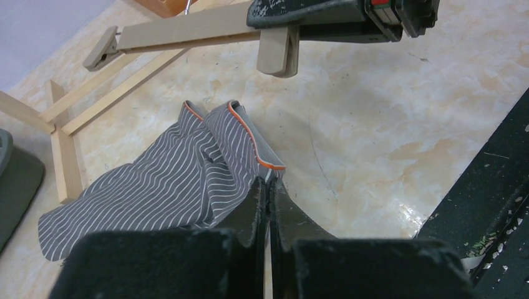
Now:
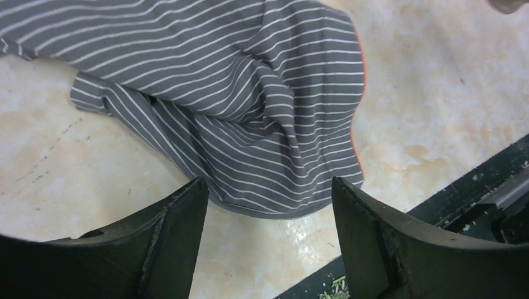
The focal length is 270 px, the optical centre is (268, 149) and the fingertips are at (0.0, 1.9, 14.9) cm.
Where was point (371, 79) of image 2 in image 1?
[324, 122]
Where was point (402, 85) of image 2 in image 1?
[357, 107]
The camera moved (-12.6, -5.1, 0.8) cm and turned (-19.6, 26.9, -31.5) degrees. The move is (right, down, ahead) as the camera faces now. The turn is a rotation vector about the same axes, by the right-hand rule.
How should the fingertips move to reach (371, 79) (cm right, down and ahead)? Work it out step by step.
Same point in image 1: (324, 122)
Lens distortion: small
With the camera's turn undone = (324, 122) rotated by (19.6, -26.9, 31.5) degrees = (233, 26)
Shift in x = 233 - 371 = -138 px
Pixels from centre = 233 - 268 = -35 px
Depth = (focal length × move right - pixels from centre × move ahead) / shift = (270 × (-12.6) - (-35) × 0.8) / (-138) = (-3402 - (-28)) / (-138) = -3374 / (-138) = 24.4 cm
Right of the camera = (x - centre x) × depth / focal length = (371 - 268) × 24.4 / 270 = 9.3 cm
Down from the camera = (y - centre y) × depth / focal length = (79 - 149) × 24.4 / 270 = -6.3 cm
Offset = (right, down, depth) - fingertips = (9.3, -6.3, 24.4) - (0.0, 1.9, 14.9) = (9.3, -8.2, 9.5) cm
Would the fingertips close on that exact spot? no
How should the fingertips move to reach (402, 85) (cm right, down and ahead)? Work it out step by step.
Same point in image 1: (357, 107)
Lens distortion: small
With the camera's turn undone = (357, 107) rotated by (19.6, -26.9, 31.5) degrees = (269, 34)
Shift in x = 269 - 402 = -133 px
Pixels from centre = 269 - 268 = 1 px
Depth = (focal length × move right - pixels from centre × move ahead) / shift = (270 × (-12.6) - 1 × 0.8) / (-133) = (-3402 - 0.8) / (-133) = -3402.8 / (-133) = 25.6 cm
Right of the camera ≈ 12.8 cm
Down from the camera ≈ -6.2 cm
Offset = (right, down, depth) - fingertips = (12.8, -6.2, 25.6) - (0.0, 1.9, 14.9) = (12.8, -8.1, 10.7) cm
Would the fingertips close on that exact spot? no
